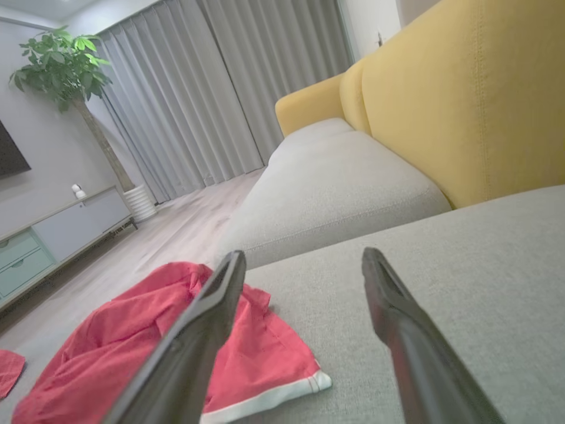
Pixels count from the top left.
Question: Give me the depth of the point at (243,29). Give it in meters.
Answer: 3.411 m

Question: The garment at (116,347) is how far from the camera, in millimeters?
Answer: 250 mm

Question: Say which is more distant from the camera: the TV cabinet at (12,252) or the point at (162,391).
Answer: The TV cabinet at (12,252)

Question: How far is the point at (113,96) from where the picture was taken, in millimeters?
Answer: 3786 mm

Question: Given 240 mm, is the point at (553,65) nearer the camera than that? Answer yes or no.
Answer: No

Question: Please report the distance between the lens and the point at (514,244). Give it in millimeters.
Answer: 279 mm

